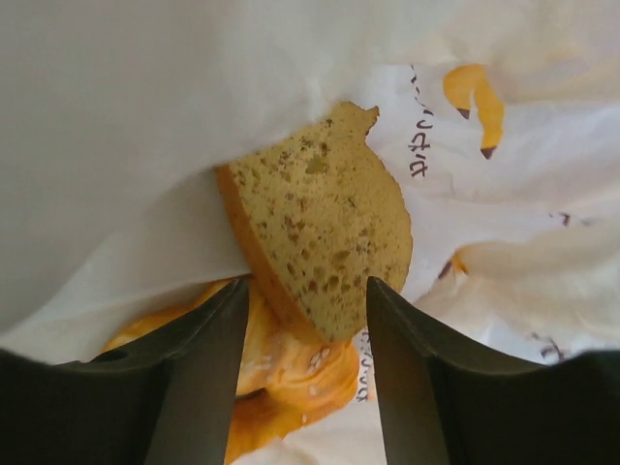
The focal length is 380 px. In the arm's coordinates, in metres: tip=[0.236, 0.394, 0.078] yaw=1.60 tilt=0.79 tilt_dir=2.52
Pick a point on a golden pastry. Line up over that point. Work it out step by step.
Golden pastry: at (291, 378)
Spot straight below the gripper: (296, 278)
Gap right in the image ~ 0.000 m
Gap up in the image ~ -0.049 m
Image right, in the arm's axes = (cos(yaw), sin(yaw)) = (cos(1.60), sin(1.60)) = (-0.029, 1.000)
Image up, in the arm's axes = (-sin(yaw), cos(yaw)) = (-1.000, -0.029)
Move = gap right * image right + gap up * image up = 0.000 * (-0.029, 1.000) + (-0.049) * (-1.000, -0.029) = (0.049, 0.001) m
Goal = tip + move = (0.236, 0.394) + (0.049, 0.001) = (0.285, 0.395) m
Length of the move = sqrt(0.049**2 + 0.001**2) = 0.049 m
Lined up before the move (within 0.02 m)? 0.049 >= 0.02, so no
